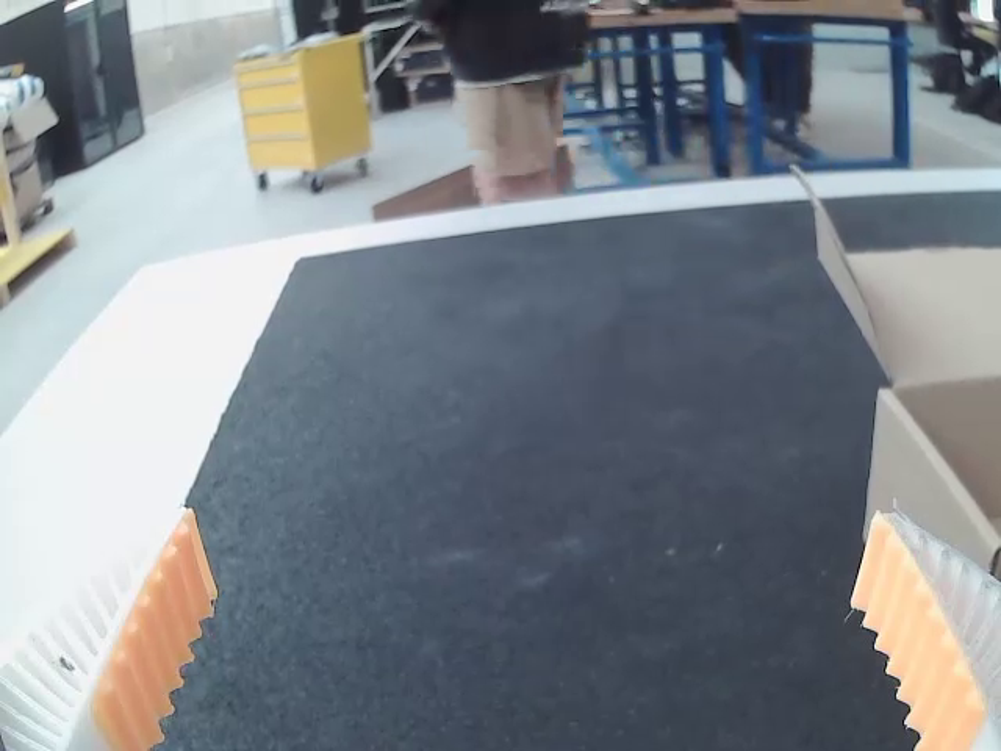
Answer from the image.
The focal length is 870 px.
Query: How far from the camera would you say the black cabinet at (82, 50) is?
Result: About 225.7 inches
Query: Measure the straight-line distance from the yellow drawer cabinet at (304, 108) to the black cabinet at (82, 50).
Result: About 124.1 inches
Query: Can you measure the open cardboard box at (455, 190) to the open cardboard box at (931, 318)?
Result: About 109.2 inches
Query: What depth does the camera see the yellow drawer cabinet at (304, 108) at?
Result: About 174.2 inches
